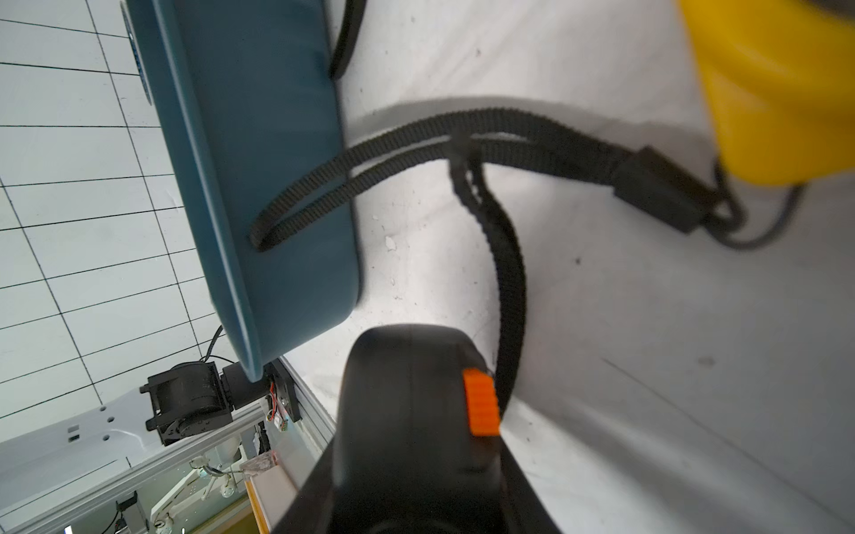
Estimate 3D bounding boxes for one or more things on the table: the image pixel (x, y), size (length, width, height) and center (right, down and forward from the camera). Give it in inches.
black wrist strap: [645, 179], [5.1, 3.2, 1.9], [-0.3, -0.5, 3.6] in

